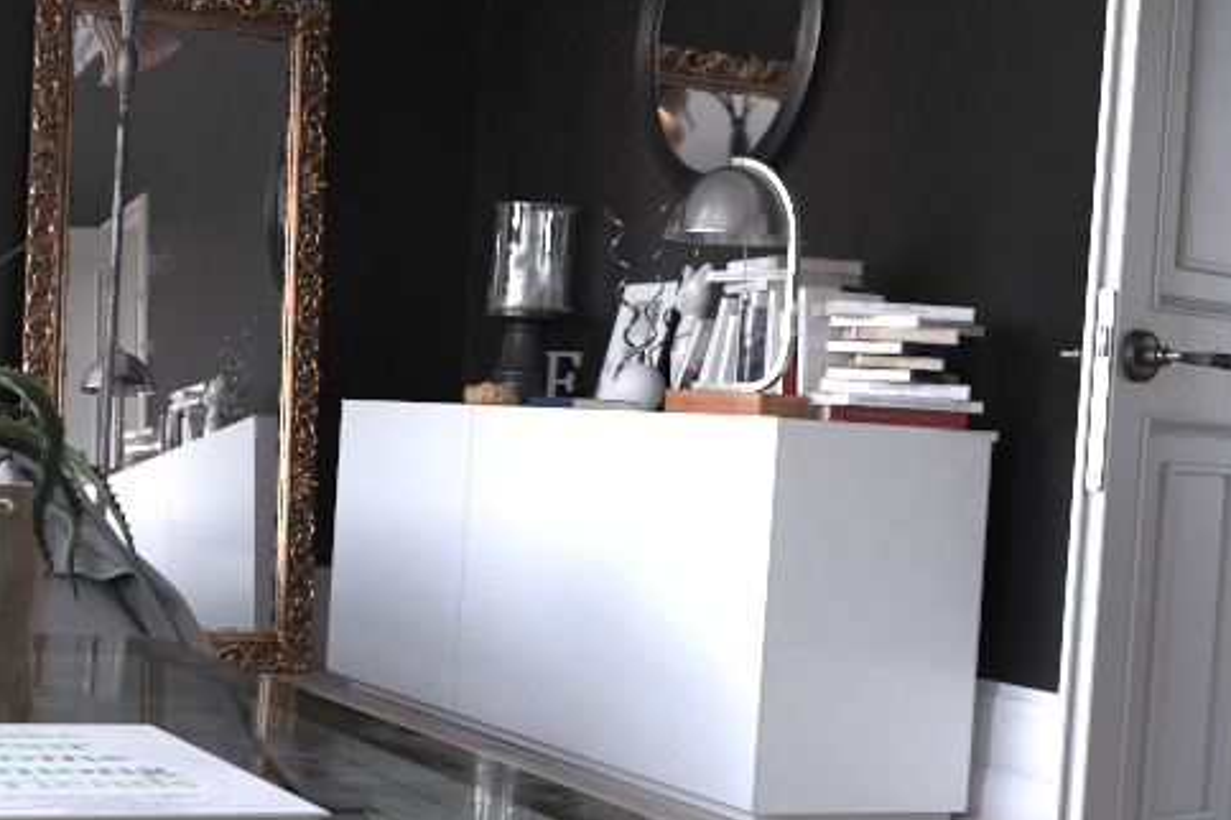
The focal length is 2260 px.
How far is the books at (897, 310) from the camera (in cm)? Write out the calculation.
Endpoints: (820, 308), (975, 319)
Real size ~ 34.7 cm
Size in the image = sqrt((975 - 820)**2 + (319 - 308)**2) = 155 px
Depth = focal length * real size / size in the image = 2260 * 34.7 / 155 = 505.9 cm
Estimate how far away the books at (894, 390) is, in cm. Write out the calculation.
Endpoints: (819, 386), (970, 392)
Real size ~ 33.7 cm
Size in the image = sqrt((970 - 819)**2 + (392 - 386)**2) = 151 px
Depth = focal length * real size / size in the image = 2260 * 33.7 / 151 = 504.4 cm
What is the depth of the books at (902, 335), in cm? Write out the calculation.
Endpoints: (829, 341), (959, 338)
Real size ~ 29.0 cm
Size in the image = sqrt((959 - 829)**2 + (341 - 338)**2) = 130 px
Depth = focal length * real size / size in the image = 2260 * 29.0 / 130 = 504.2 cm
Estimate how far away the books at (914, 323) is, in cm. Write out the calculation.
Endpoints: (829, 319), (983, 334)
Real size ~ 34.8 cm
Size in the image = sqrt((983 - 829)**2 + (334 - 319)**2) = 155 px
Depth = focal length * real size / size in the image = 2260 * 34.8 / 155 = 507.4 cm
